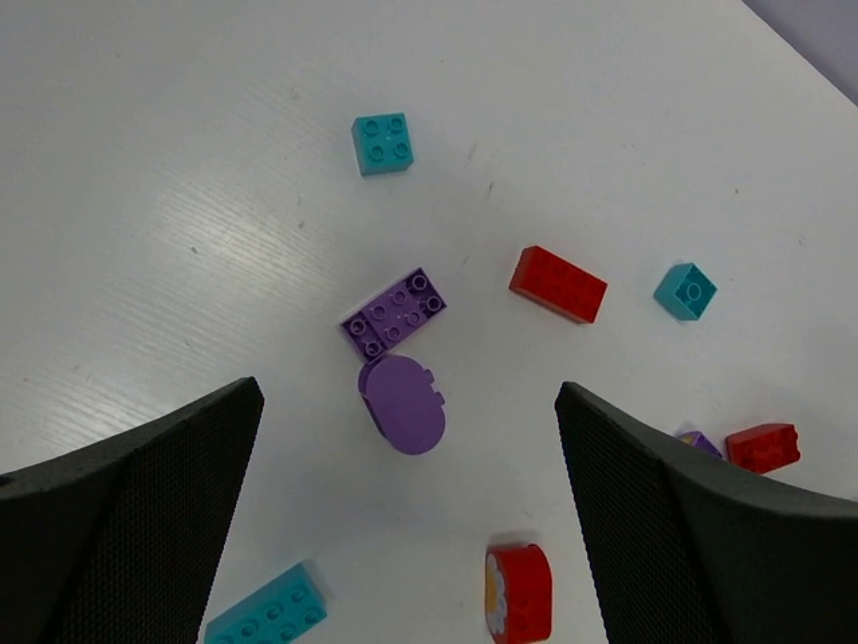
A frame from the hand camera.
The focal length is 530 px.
Q1. If the image were flipped vertically, which would be further left, the teal brick at (687, 291) or the teal square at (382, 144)?
A1. The teal square

Q2. In image pixels, stepping by dx = x of the teal brick at (687, 291) minus x of the teal square moves you which way, left or right?
A2. Right

Q3. Which is nearer to bumping into the top border of the picture: the teal square or the teal brick at (687, 291)?
A3. The teal square

